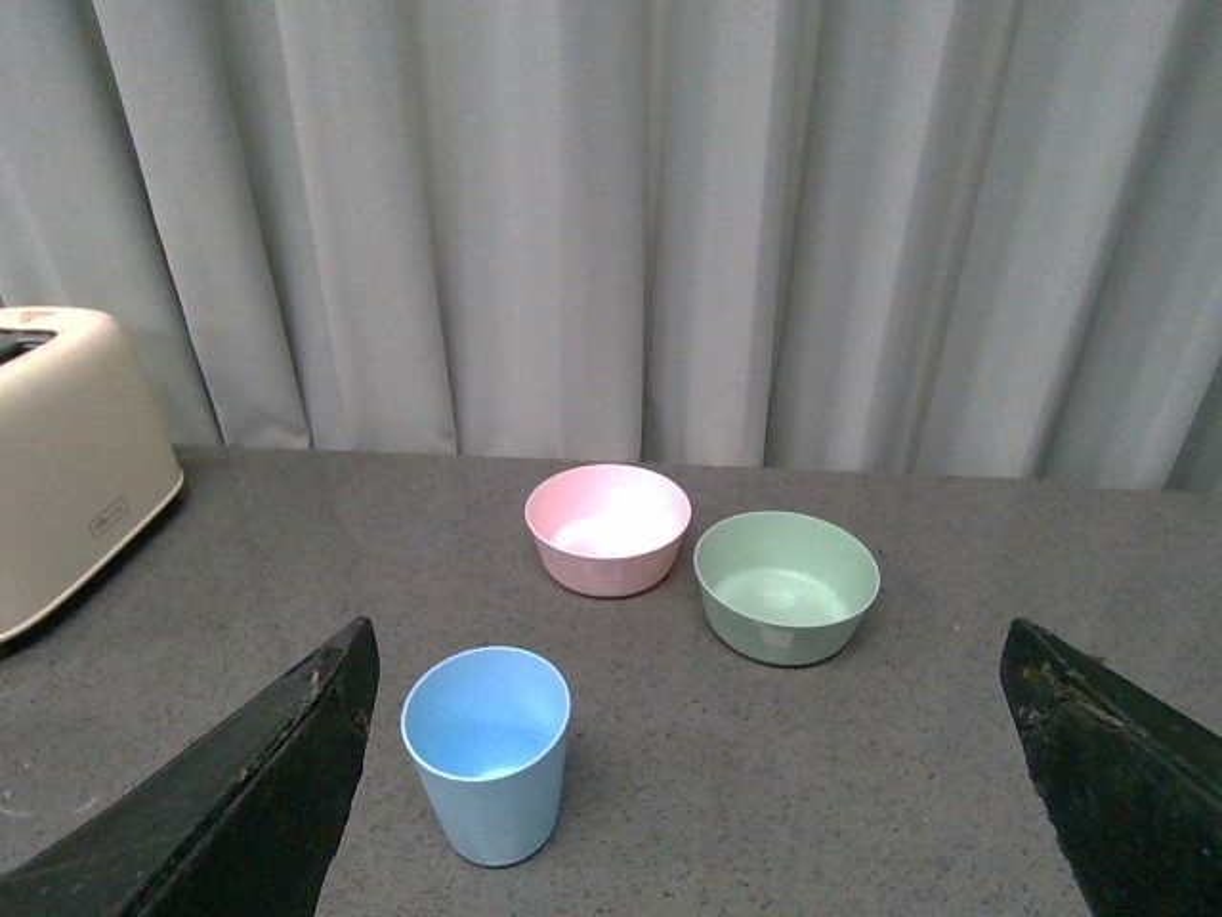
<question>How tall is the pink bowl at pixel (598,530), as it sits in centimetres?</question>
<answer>I'd say 4.4cm.</answer>
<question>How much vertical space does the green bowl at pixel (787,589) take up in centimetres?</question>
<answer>Its top is 4.3cm up.</answer>
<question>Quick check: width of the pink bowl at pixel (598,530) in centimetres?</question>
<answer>11.1cm or so.</answer>
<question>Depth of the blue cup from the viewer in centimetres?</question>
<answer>That's 39.8cm.</answer>
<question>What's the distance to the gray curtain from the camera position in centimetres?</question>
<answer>The depth is 60.8cm.</answer>
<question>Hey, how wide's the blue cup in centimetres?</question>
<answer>Probably around 7.1cm.</answer>
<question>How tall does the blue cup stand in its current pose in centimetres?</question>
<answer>It stands 8.1cm high.</answer>
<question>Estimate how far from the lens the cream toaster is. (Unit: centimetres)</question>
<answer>53.3cm.</answer>
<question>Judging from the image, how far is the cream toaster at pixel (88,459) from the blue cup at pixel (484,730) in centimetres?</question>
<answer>About 36.1cm apart.</answer>
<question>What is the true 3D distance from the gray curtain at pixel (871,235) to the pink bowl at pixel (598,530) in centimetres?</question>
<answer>About 32.1cm.</answer>
